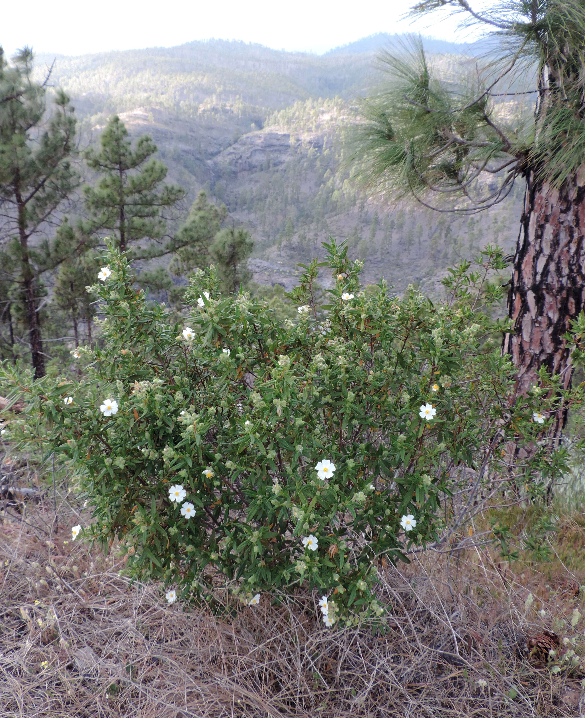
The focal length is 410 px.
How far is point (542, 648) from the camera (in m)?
1.586
